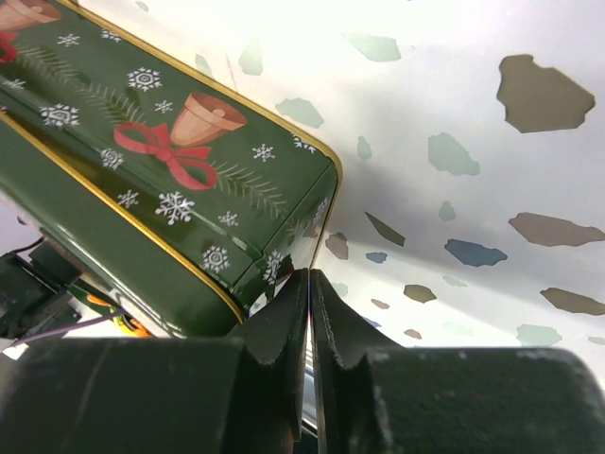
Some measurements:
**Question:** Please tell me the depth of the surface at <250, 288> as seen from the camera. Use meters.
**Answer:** Estimated at 0.10 meters.

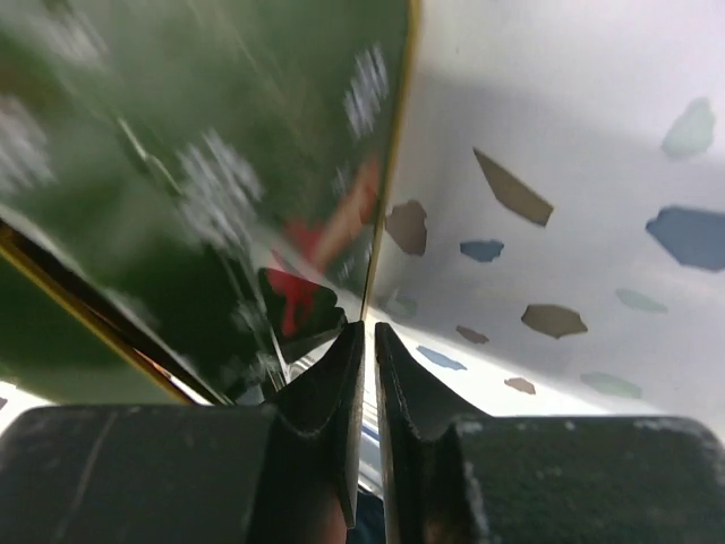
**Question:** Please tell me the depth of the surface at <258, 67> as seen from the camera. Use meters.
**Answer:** Estimated at 0.06 meters.

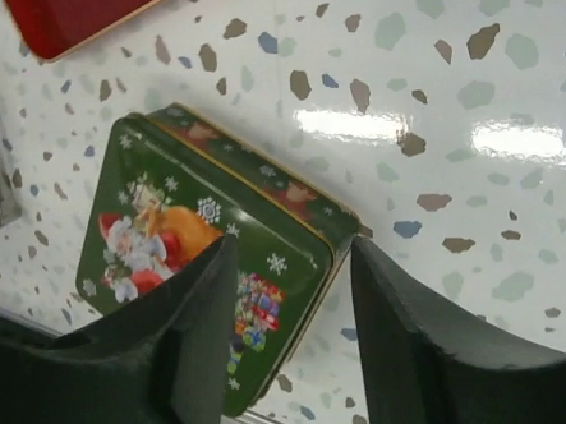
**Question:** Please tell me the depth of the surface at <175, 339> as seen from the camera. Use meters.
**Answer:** Estimated at 0.08 meters.

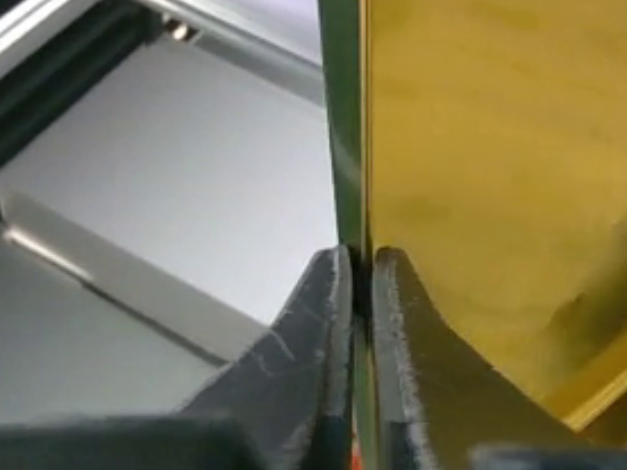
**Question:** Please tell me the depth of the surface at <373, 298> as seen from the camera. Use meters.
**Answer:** Estimated at 0.12 meters.

